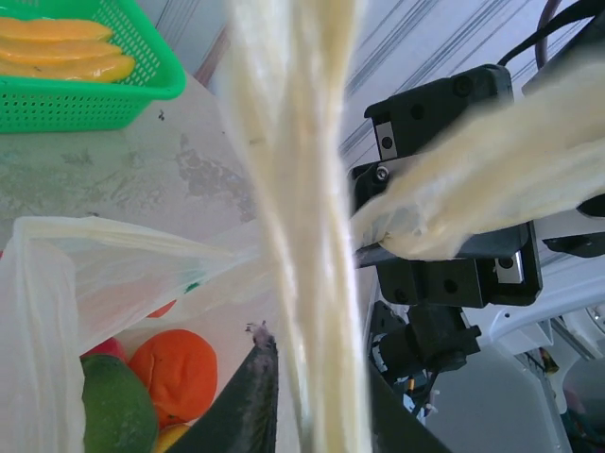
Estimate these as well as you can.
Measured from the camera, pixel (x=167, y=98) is 16.5 in away.
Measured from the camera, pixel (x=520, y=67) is 22.6 in away.
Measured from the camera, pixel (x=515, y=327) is 16.6 in away.
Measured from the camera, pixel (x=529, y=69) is 22.5 in away.
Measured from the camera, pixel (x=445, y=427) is 21.4 in away.
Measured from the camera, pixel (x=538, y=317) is 16.0 in away.
